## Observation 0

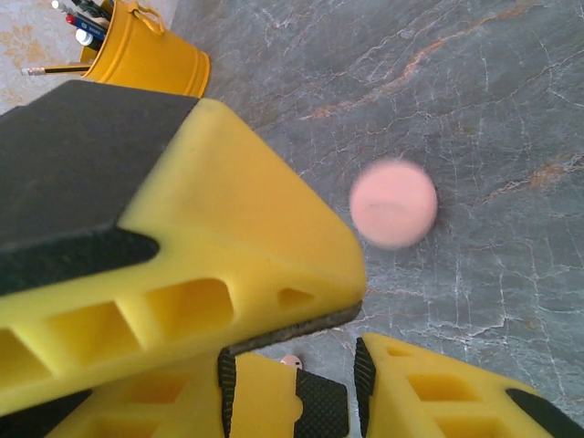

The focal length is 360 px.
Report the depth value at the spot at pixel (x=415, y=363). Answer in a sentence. The range from the camera to the spot at pixel (x=415, y=363) is 73 mm.
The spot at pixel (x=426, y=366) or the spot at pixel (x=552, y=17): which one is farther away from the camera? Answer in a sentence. Of the spot at pixel (x=426, y=366) and the spot at pixel (x=552, y=17), the camera is farther from the spot at pixel (x=552, y=17).
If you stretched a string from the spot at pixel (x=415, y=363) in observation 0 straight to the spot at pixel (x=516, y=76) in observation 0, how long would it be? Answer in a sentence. The segment joining the spot at pixel (x=415, y=363) in observation 0 and the spot at pixel (x=516, y=76) in observation 0 has a length of 185 mm.
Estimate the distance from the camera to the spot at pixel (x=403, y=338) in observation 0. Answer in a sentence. Along the camera's viewing axis, the spot at pixel (x=403, y=338) in observation 0 is 202 mm out.
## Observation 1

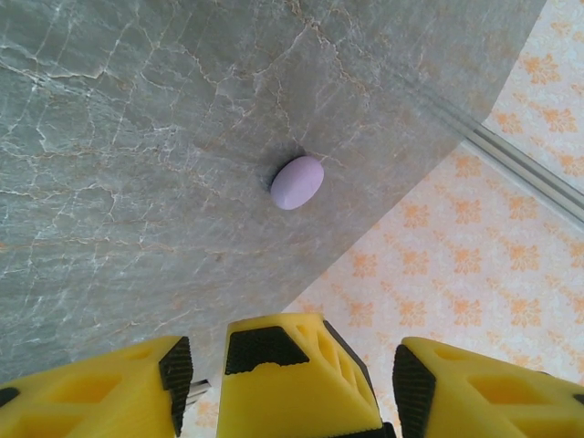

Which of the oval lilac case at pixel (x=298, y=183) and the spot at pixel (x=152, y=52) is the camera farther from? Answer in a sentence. Depth comparison of the oval lilac case at pixel (x=298, y=183) and the spot at pixel (x=152, y=52): the farther is the oval lilac case at pixel (x=298, y=183).
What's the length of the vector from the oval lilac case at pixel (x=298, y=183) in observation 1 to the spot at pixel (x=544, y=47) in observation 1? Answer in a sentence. Going straight from the oval lilac case at pixel (x=298, y=183) in observation 1 to the spot at pixel (x=544, y=47) in observation 1 covers 434 mm.
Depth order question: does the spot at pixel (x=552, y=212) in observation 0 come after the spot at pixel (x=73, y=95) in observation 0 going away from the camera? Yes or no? Yes.
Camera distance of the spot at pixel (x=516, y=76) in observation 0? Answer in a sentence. The spot at pixel (x=516, y=76) in observation 0 lies at roughly 191 mm from the camera.
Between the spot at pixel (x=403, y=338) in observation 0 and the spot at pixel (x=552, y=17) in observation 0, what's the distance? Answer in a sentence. Measured point to point, the spot at pixel (x=403, y=338) in observation 0 and the spot at pixel (x=552, y=17) in observation 0 are 188 mm apart.
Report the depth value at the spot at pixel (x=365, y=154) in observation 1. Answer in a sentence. The distance between the lens and the spot at pixel (x=365, y=154) in observation 1 is 383 mm.
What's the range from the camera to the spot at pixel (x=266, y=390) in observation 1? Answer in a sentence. Measured from the camera, the spot at pixel (x=266, y=390) in observation 1 is 104 mm away.
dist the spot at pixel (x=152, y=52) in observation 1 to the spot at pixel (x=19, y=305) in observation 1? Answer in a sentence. The distance from the spot at pixel (x=152, y=52) in observation 1 to the spot at pixel (x=19, y=305) in observation 1 is 159 mm.
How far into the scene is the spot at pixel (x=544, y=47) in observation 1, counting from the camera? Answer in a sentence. Measured from the camera, the spot at pixel (x=544, y=47) in observation 1 is 473 mm away.
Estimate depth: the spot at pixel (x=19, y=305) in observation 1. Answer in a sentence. The spot at pixel (x=19, y=305) in observation 1 appears at a camera distance of 199 mm.
